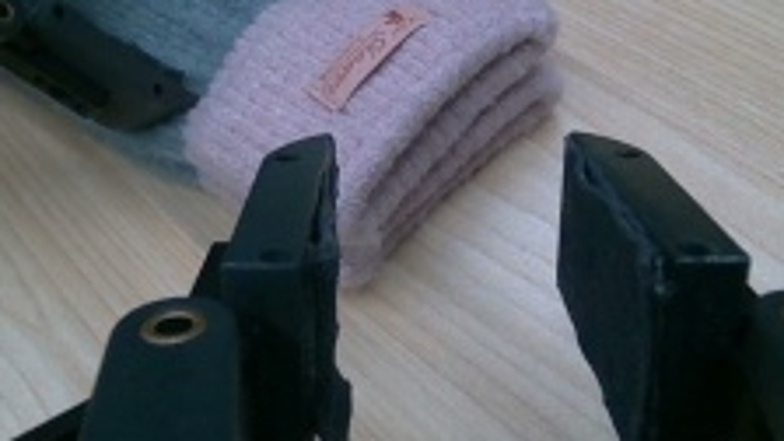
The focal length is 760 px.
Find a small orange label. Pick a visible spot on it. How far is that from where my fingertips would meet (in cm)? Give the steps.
Where the fingertips would meet: pixel (447, 187), depth ≈ 11.2 cm
Small orange label: pixel (365, 54), depth ≈ 16.7 cm
Ahead = object depth − fingertip depth = 16.7 − 11.2 = 5.5 cm
Right of the fingertips ≈ -1.4 cm
Down from the fingertips ≈ -2.6 cm
Distance = √(ahead² + right² + down²) = √(5.5² + (-1.4)² + (-2.6)²) = 6.2 cm
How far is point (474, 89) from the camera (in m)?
0.17
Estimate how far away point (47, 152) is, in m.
0.21
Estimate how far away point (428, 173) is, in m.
0.18
